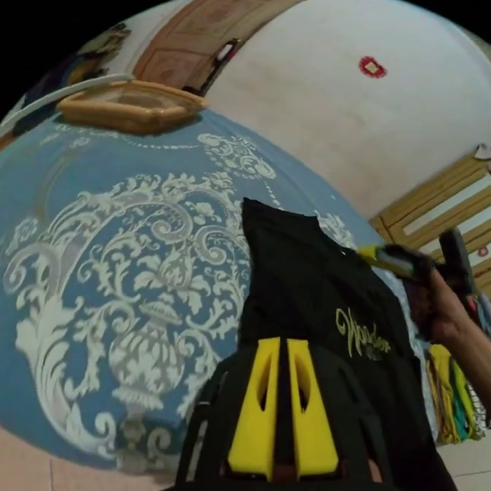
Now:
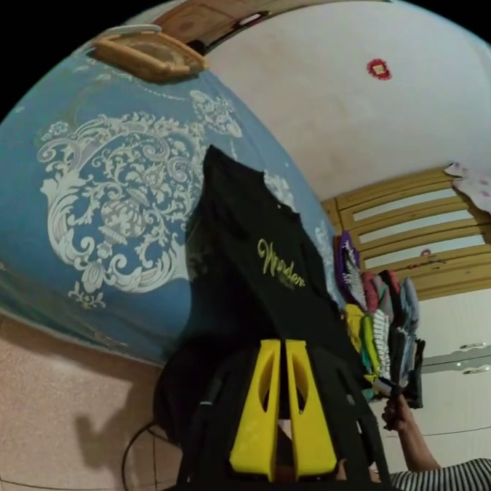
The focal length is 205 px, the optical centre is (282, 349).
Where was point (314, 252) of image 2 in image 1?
[391, 297]
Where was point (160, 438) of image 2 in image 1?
out of view
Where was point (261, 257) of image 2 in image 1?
[343, 335]
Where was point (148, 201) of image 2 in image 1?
[179, 315]
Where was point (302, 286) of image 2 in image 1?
[388, 350]
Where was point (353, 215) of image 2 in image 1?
[404, 229]
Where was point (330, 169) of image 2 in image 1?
[367, 186]
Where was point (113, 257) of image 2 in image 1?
[150, 435]
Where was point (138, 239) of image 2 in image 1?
[178, 391]
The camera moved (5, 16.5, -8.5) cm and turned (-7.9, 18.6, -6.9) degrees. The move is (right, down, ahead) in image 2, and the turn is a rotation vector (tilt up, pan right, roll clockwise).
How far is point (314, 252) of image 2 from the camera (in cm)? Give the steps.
Match in image 1: (391, 297)
Lens distortion: too large to triangulate
Depth by eye ≈ 81.2 cm
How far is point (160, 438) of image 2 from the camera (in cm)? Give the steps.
Match in image 1: out of view, so can't triangulate
Depth by eye ≈ 74.8 cm
